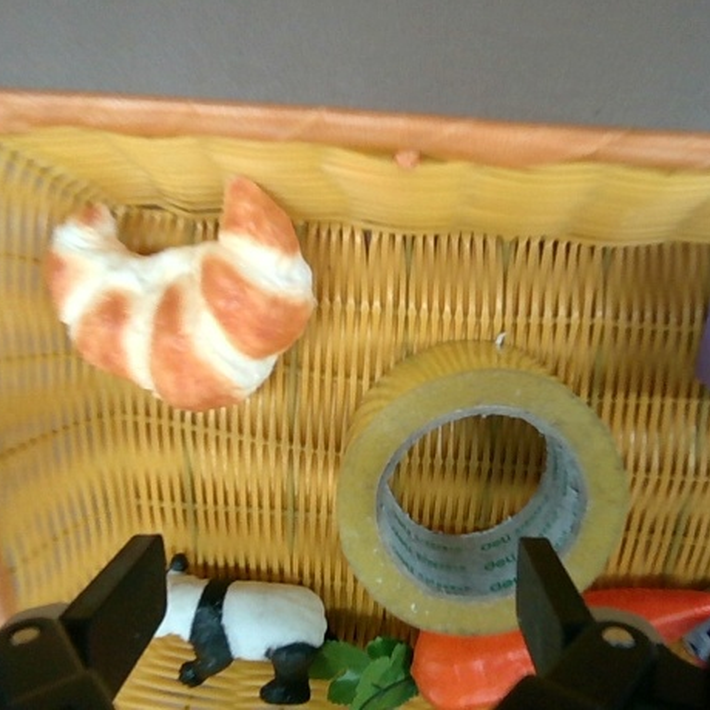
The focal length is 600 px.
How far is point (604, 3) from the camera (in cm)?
23.3
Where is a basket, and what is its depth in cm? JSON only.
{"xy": [567, 243], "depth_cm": 25.3}
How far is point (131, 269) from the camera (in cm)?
22.4
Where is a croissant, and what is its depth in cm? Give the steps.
Location: (193, 323)
Edge pixels: (64, 322), (310, 277)
Size in the image = √((310 - 64)² + (322 - 277)²) = 250 px
True size ≈ 9.4 cm
Distance = focal length · true size / size in the image = 600 · 9.4 / 250 = 22.6 cm
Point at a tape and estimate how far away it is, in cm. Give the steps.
Location: (443, 582)
Edge pixels: (371, 595), (572, 394)
Size in the image = √((572 - 371)² + (595 - 394)²) = 284 px
True size ≈ 11.2 cm
Distance = focal length · true size / size in the image = 600 · 11.2 / 284 = 23.7 cm
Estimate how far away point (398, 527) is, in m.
0.26
